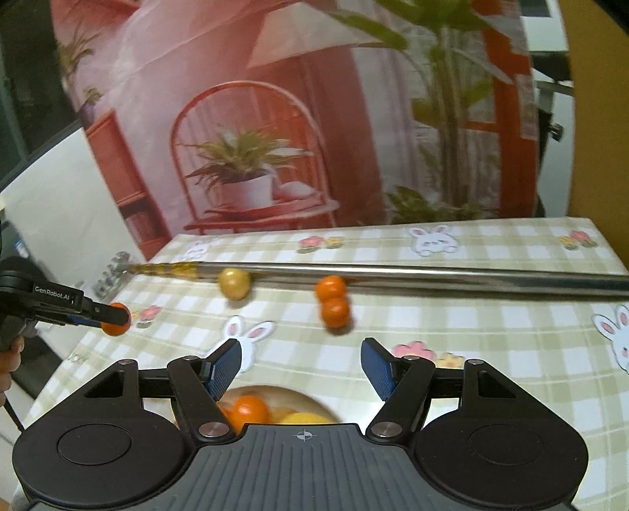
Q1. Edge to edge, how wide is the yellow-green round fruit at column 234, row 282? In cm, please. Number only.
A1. 4.5

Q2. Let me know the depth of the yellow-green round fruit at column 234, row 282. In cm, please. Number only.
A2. 40.0

